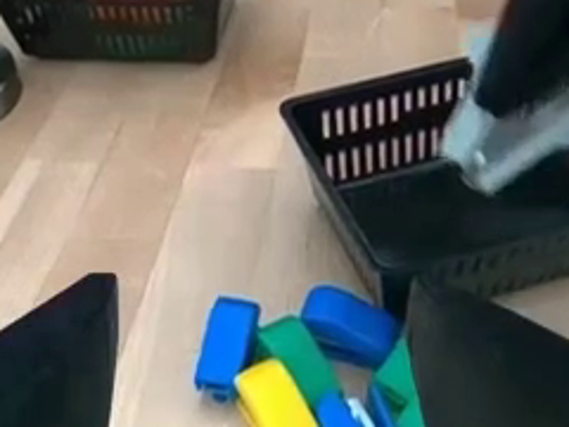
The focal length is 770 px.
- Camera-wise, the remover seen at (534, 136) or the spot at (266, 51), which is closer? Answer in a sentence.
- Between the remover seen at (534, 136) and the spot at (266, 51), the one that comes first in depth is the remover seen at (534, 136).
